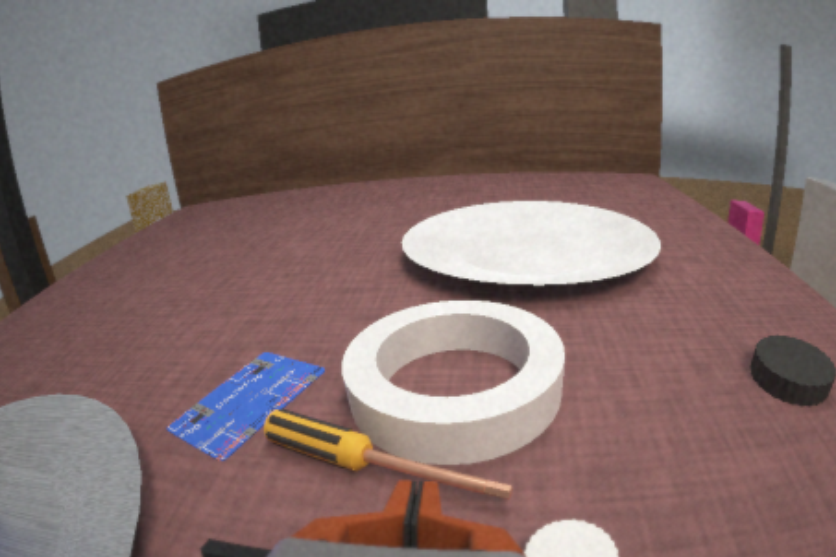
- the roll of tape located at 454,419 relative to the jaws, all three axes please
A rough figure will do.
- 1 cm to the right, then 1 cm up, then 4 cm forward
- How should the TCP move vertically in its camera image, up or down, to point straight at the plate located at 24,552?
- down
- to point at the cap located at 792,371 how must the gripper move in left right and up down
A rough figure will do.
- 19 cm to the right, then 3 cm up
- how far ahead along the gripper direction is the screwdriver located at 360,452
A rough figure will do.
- 4 cm
